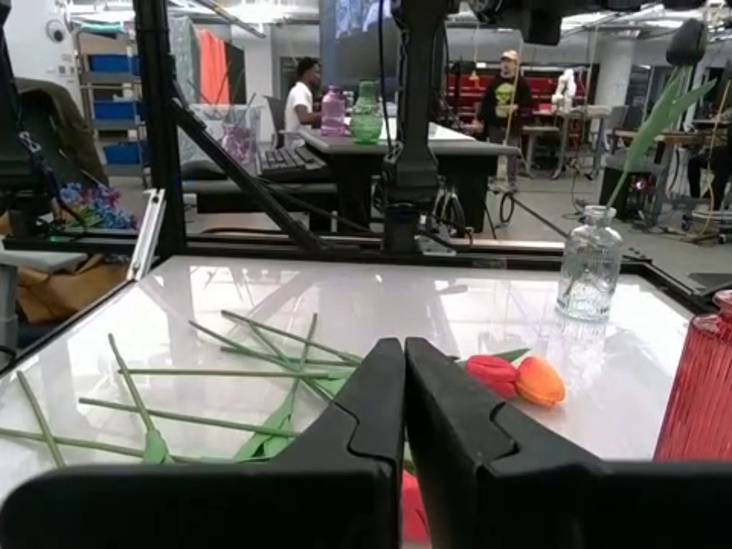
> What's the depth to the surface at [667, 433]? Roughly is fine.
Around 33cm.
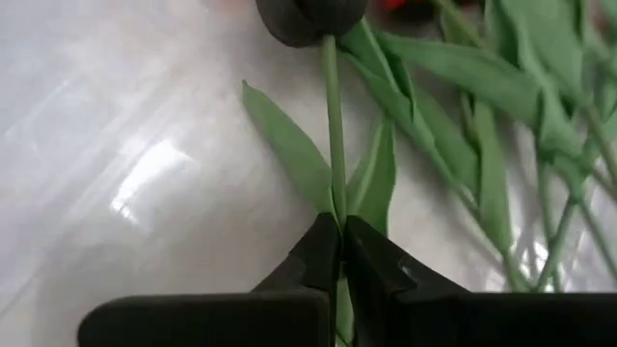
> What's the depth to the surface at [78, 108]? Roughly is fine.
Around 11cm.
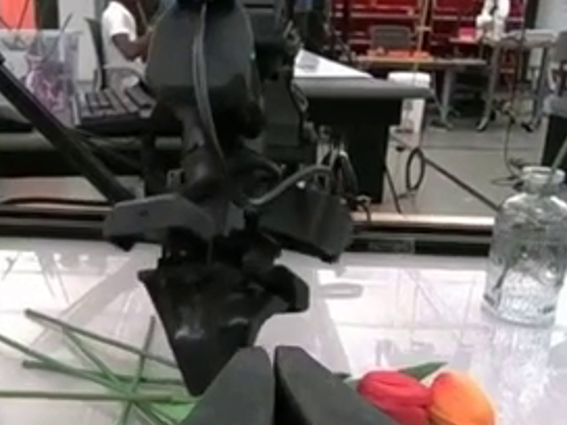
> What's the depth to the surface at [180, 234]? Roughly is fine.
Around 39cm.
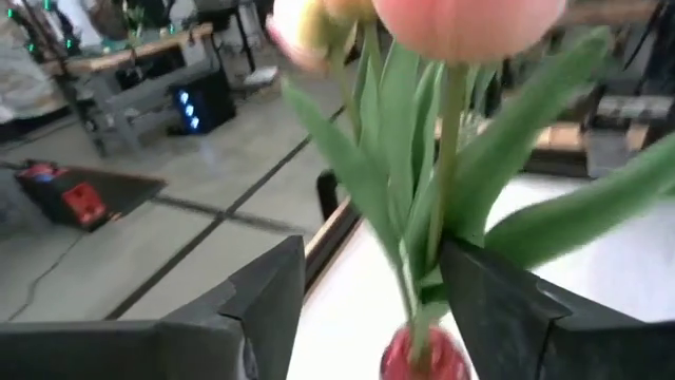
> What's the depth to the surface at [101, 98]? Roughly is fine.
Around 274cm.
